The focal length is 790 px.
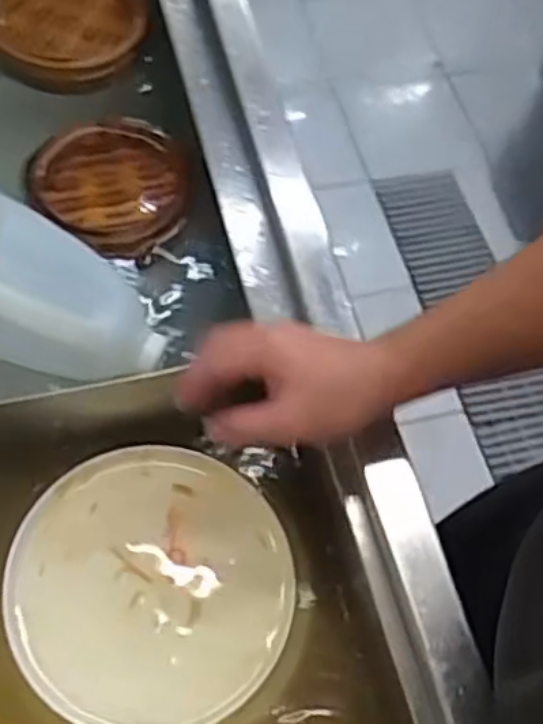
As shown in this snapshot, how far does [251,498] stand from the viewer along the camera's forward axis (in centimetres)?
70.2

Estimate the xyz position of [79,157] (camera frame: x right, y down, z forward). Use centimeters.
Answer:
(-19.4, -20.7, 80.0)

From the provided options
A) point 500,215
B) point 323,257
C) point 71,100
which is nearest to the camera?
point 323,257

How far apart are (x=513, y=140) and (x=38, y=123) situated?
1116mm

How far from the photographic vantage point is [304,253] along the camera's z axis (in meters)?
0.636

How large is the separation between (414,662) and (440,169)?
1429mm

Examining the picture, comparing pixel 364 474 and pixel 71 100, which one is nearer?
pixel 364 474

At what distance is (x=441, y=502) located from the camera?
1.522m

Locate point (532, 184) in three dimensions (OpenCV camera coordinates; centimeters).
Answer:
(56.7, -38.6, 174.6)

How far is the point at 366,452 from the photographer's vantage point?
56.5 cm

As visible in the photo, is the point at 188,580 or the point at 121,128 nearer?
the point at 188,580

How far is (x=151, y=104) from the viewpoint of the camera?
840 mm

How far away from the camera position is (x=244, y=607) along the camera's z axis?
0.661 m

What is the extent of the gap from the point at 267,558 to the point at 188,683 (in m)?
0.123

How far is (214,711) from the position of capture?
60.6 centimetres

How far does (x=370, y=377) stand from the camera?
1.645 feet

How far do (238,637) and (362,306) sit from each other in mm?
1110

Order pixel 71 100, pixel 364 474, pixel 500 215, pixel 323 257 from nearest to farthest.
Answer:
pixel 364 474 → pixel 323 257 → pixel 71 100 → pixel 500 215

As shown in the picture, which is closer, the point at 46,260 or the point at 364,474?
the point at 364,474

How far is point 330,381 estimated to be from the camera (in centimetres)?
49.9

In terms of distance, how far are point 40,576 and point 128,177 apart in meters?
0.401

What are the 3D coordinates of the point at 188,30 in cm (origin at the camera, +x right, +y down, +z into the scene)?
(-8.1, -32.1, 77.1)

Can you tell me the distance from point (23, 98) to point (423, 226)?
1.096 metres
